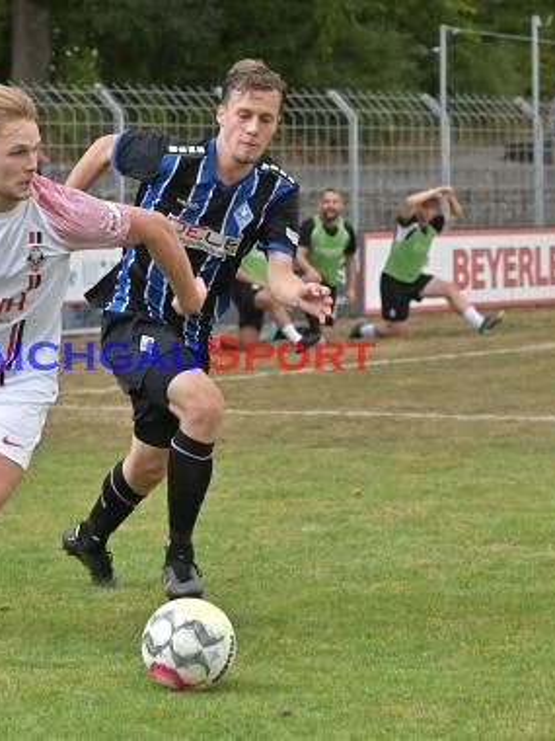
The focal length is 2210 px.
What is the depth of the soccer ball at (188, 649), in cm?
656.6
